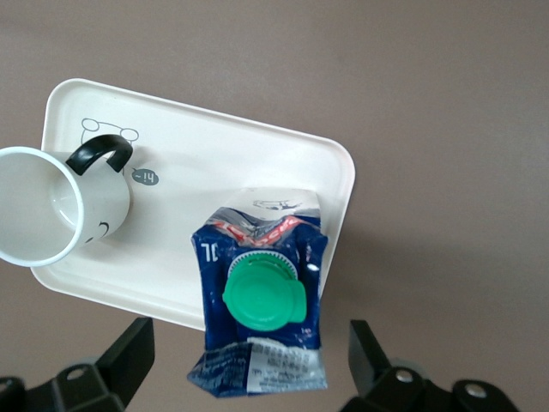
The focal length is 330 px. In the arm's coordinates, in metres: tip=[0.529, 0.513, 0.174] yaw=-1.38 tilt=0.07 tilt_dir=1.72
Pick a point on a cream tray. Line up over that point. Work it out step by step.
Cream tray: pixel (215, 164)
Spot straight below the gripper: (254, 328)
Offset right in the image ~ -0.060 m
Offset up in the image ~ 0.084 m
Image right, in the arm's axes = (cos(yaw), sin(yaw)) = (cos(-1.38), sin(-1.38)) = (0.190, -0.982)
Image up, in the arm's axes = (-sin(yaw), cos(yaw)) = (0.982, 0.190)
Move = offset right * image right + offset up * image up = -0.060 * (0.190, -0.982) + 0.084 * (0.982, 0.190) = (0.071, 0.075) m
Target = tip + move = (0.529, 0.513) + (0.071, 0.075) = (0.600, 0.588) m
Length of the move = sqrt(0.071**2 + 0.075**2) = 0.103 m
Already lined up (within 0.02 m)? 0.103 >= 0.02, so no
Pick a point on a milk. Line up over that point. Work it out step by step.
Milk: pixel (258, 258)
Spot straight below the gripper: (254, 328)
Offset right in the image ~ 0.005 m
Offset up in the image ~ 0.041 m
Image right, in the arm's axes = (cos(yaw), sin(yaw)) = (cos(-1.38), sin(-1.38)) = (0.190, -0.982)
Image up, in the arm's axes = (-sin(yaw), cos(yaw)) = (0.982, 0.190)
Move = offset right * image right + offset up * image up = 0.005 * (0.190, -0.982) + 0.041 * (0.982, 0.190) = (0.041, 0.003) m
Target = tip + move = (0.529, 0.513) + (0.041, 0.003) = (0.570, 0.516) m
Length of the move = sqrt(0.041**2 + 0.003**2) = 0.041 m
Already lined up (within 0.02 m)? 0.041 >= 0.02, so no
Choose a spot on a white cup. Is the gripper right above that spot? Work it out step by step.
White cup: pixel (51, 207)
Spot straight below the gripper: (254, 328)
Offset right in the image ~ -0.222 m
Offset up in the image ~ 0.043 m
Image right, in the arm's axes = (cos(yaw), sin(yaw)) = (cos(-1.38), sin(-1.38)) = (0.190, -0.982)
Image up, in the arm's axes = (-sin(yaw), cos(yaw)) = (0.982, 0.190)
Move = offset right * image right + offset up * image up = -0.222 * (0.190, -0.982) + 0.043 * (0.982, 0.190) = (0.000, 0.226) m
Target = tip + move = (0.529, 0.513) + (0.000, 0.226) = (0.529, 0.739) m
Length of the move = sqrt(0.000**2 + 0.226**2) = 0.226 m
Lined up (within 0.02 m)? 0.226 >= 0.02, so no
